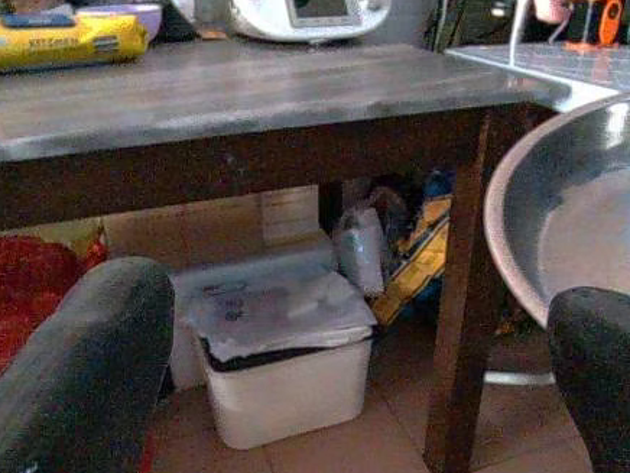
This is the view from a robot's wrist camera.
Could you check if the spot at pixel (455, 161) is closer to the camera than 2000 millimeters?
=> Yes.
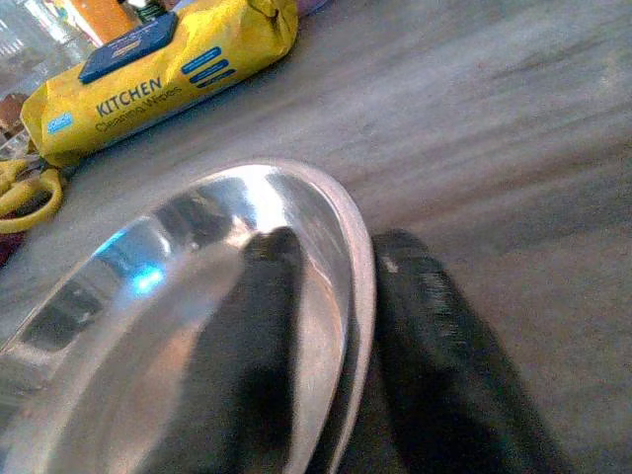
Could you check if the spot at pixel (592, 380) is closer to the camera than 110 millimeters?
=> Yes.
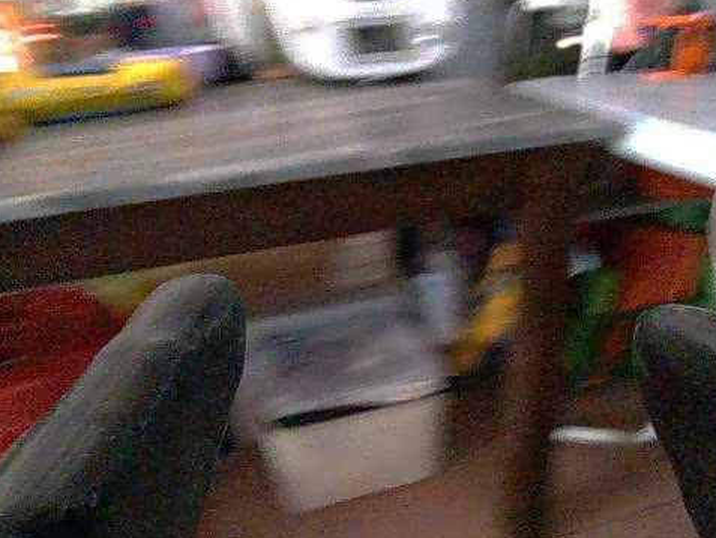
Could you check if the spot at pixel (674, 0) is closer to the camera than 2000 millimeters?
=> Yes.
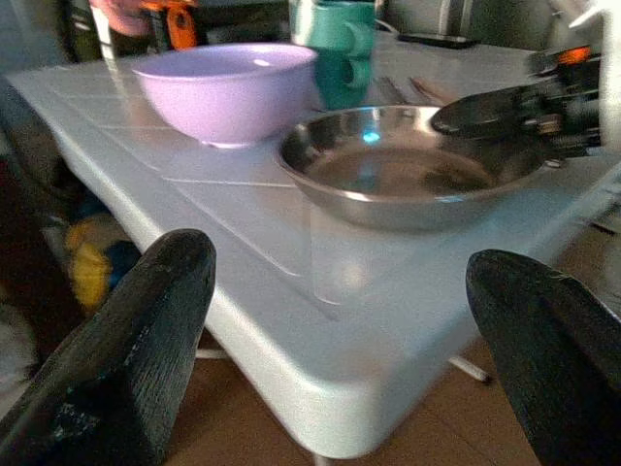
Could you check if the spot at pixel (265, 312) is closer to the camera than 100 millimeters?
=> No.
